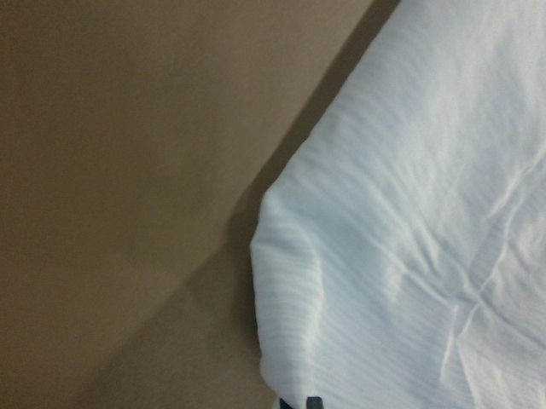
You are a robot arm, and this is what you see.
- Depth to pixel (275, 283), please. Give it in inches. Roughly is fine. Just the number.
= 7
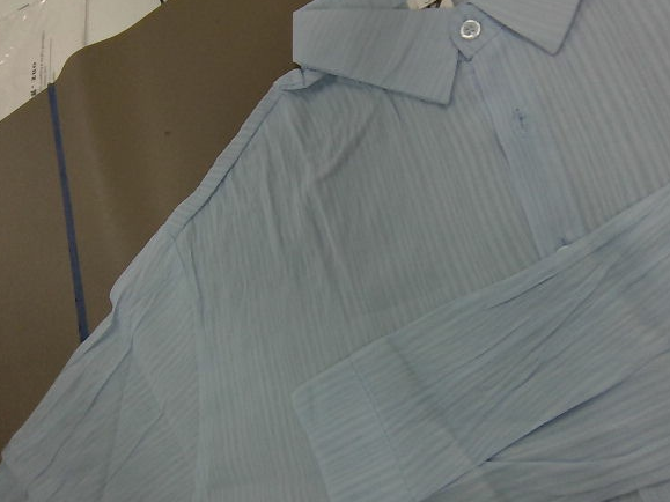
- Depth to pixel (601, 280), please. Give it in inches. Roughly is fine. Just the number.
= 11
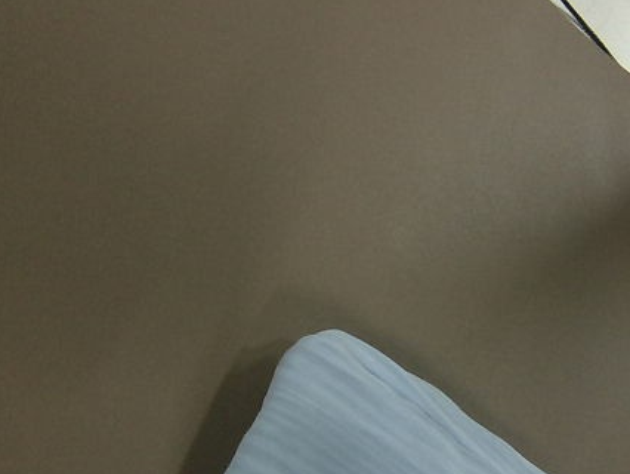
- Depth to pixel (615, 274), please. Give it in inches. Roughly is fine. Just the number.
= 13
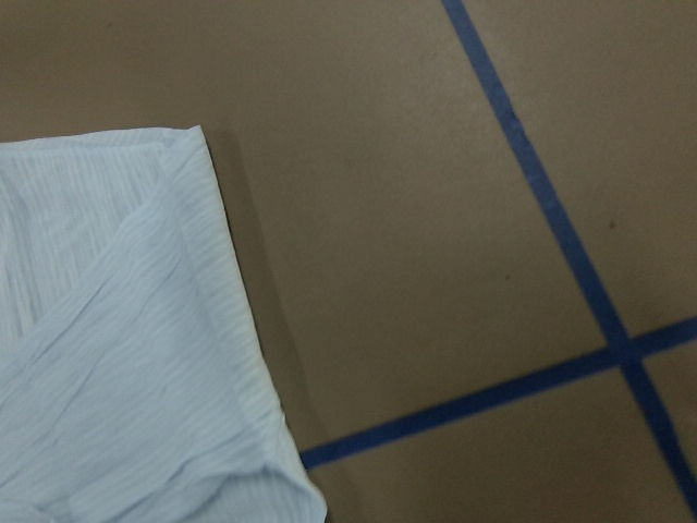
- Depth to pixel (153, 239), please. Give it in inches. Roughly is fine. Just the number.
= 12
